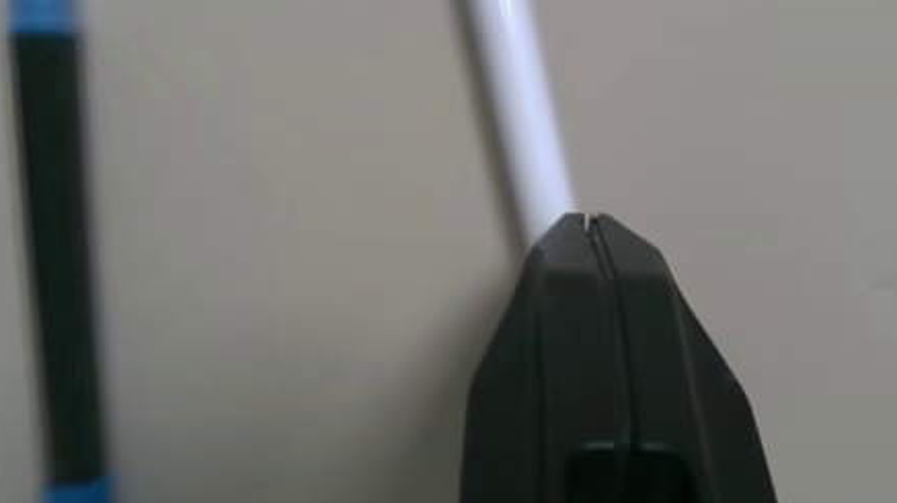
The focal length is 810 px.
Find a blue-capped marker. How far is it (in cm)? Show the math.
Location: (56, 239)
Opposite edges: (25, 245), (91, 240)
Span in pixels = √((91 - 25)² + (245 - 240)²) = 66 px
True span ≈ 1.4 cm
Distance = focal length × true span / span in pixels = 810 × 1.4 / 66 = 17.2 cm
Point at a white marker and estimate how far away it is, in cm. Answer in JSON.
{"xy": [526, 74], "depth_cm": 14.4}
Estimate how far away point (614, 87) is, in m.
0.148
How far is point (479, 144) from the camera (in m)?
0.152
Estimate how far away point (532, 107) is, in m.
0.144
